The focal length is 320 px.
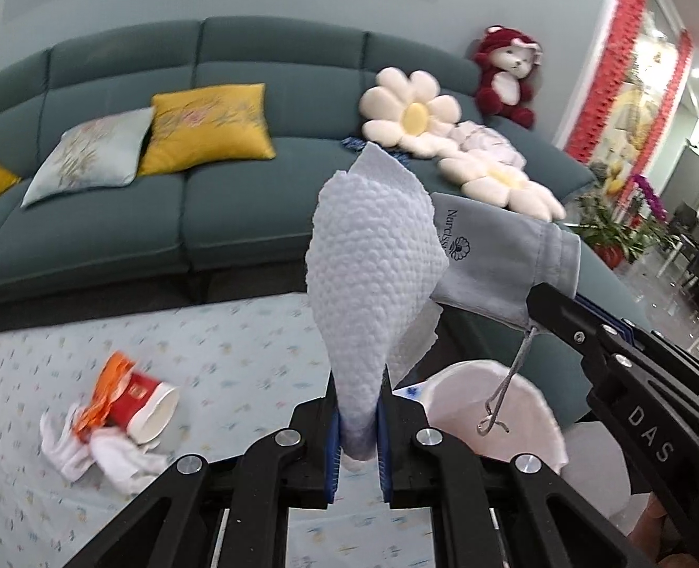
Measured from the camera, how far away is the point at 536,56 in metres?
1.27

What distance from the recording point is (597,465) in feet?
1.72

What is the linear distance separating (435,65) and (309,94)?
68.3cm

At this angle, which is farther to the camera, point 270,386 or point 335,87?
point 335,87

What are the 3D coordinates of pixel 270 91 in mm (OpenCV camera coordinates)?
(-315, -759, 1090)

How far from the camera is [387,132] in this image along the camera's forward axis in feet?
4.05

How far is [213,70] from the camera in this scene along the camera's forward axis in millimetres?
992

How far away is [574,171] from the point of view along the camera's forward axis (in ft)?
3.94

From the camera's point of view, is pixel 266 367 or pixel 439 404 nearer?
pixel 266 367

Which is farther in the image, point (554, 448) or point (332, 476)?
point (554, 448)

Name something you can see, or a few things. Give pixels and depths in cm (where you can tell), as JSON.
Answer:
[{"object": "white embossed paper towel", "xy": [375, 270], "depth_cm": 9.6}, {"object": "tipped red paper cup", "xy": [146, 401], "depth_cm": 31.3}, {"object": "orange wrapper", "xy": [108, 386], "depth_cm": 28.4}, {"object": "floral-clothed bench", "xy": [15, 397]}]

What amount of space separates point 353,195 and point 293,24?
141.9 centimetres

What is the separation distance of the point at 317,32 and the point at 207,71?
1.593ft

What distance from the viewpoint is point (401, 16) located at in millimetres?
1196

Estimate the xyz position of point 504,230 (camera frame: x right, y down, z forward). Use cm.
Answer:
(8.4, -3.0, 16.1)

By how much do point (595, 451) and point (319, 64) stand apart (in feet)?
5.47

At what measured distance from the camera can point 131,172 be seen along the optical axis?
0.74m

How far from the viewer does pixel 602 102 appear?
4.005ft
